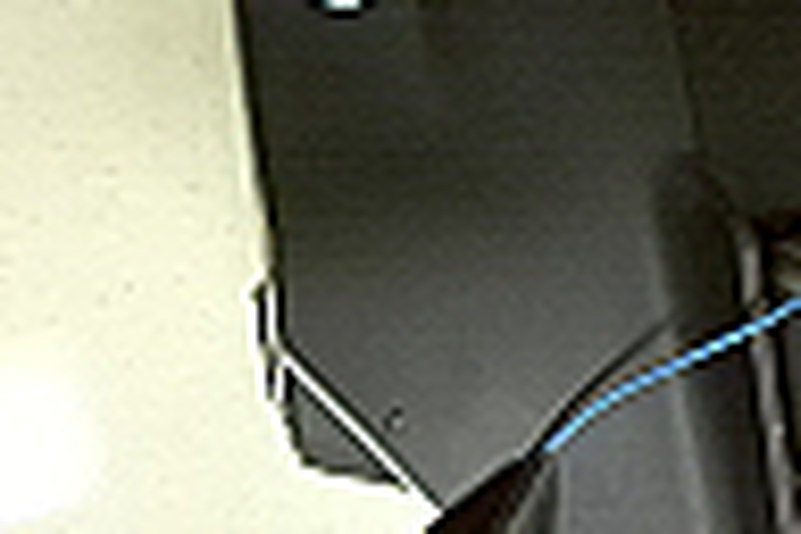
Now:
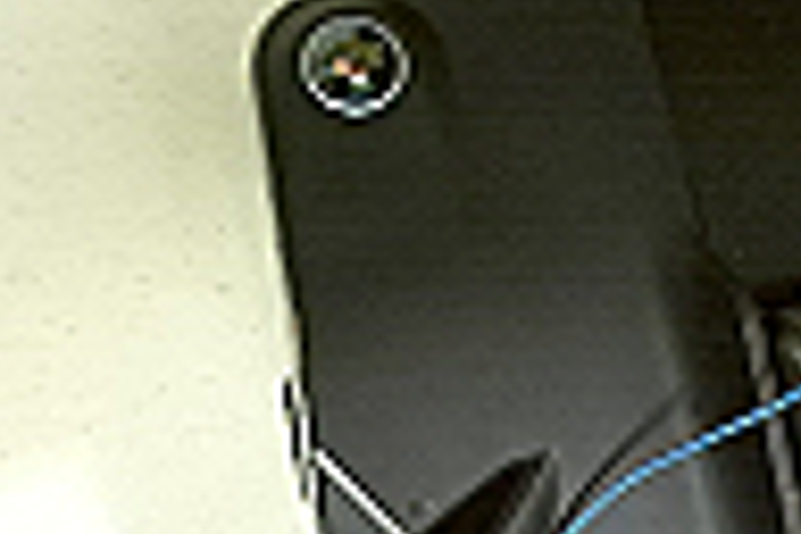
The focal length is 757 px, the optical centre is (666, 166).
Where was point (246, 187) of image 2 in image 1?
[220, 83]
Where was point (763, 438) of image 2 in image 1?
[751, 367]
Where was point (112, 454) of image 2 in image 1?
[79, 349]
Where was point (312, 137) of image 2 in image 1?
[289, 26]
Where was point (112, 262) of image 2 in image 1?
[78, 153]
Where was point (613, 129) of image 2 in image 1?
[612, 39]
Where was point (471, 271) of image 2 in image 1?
[455, 180]
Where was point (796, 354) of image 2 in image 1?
[792, 287]
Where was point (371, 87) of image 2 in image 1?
out of view
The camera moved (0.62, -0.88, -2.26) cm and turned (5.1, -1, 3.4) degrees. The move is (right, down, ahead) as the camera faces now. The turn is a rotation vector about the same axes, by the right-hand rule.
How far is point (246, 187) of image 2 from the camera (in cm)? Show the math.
Match in image 1: (220, 83)
Lens distortion: small
Corrected for the turn = (220, 83) rotated by (-5.1, 1, -3.4) degrees = (237, 177)
Shift in y = 177 − 187 = -10 px
Pixels from centre = 177 − 166 = 11 px
Depth = (focal length × move down − pixels from centre × move ahead) ÷ shift = (757 × (-0.88) − 11 × (-2.26)) ÷ (-10) = (-666.16 − (-24.86)) ÷ (-10) = -641.3 ÷ (-10) = 64.1 cm
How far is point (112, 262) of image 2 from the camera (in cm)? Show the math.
Match in image 1: (78, 153)
Lens distortion: small
Corrected for the turn = (78, 153) rotated by (-5.1, 1, -3.4) degrees = (99, 254)
Shift in x = 99 − 112 = -13 px
Pixels from centre = 99 − 666 = -567 px
Depth = (focal length × move right − pixels from centre × move ahead) ÷ shift = (757 × 0.62 − (-567) × (-2.26)) ÷ (-13) = (469.34 − 1281.42) ÷ (-13) = -812.08 ÷ (-13) = 62.5 cm
